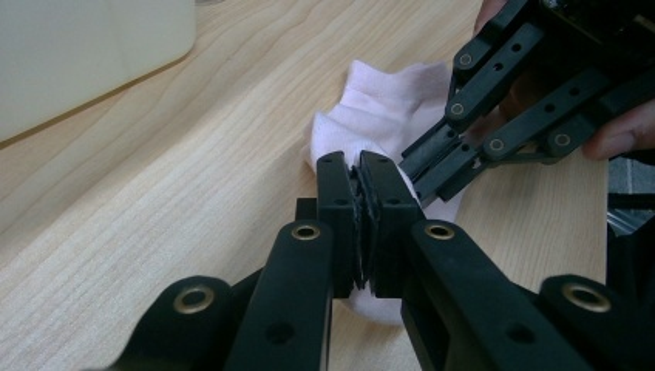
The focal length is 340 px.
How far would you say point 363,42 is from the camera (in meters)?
0.24

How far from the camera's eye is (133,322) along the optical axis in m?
0.11

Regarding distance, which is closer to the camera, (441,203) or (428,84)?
(441,203)

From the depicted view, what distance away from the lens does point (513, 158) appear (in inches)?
5.44

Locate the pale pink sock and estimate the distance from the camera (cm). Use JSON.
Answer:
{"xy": [386, 108], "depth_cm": 20.0}

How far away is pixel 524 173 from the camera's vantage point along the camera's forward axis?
0.20 m

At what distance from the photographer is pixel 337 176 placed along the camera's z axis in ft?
0.33

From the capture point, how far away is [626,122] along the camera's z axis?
0.418 feet

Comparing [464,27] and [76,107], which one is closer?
[76,107]

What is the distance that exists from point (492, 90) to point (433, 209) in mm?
61

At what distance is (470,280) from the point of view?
60mm

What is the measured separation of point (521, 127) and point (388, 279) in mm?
93

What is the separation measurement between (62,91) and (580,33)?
0.21 meters

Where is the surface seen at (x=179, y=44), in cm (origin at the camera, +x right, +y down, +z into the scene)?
(-8.0, -7.7, 18.0)

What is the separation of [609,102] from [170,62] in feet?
0.67

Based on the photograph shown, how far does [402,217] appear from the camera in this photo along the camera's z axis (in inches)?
3.29

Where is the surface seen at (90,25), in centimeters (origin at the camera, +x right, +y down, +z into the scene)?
(-9.5, -6.4, 13.3)

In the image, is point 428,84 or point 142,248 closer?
point 142,248
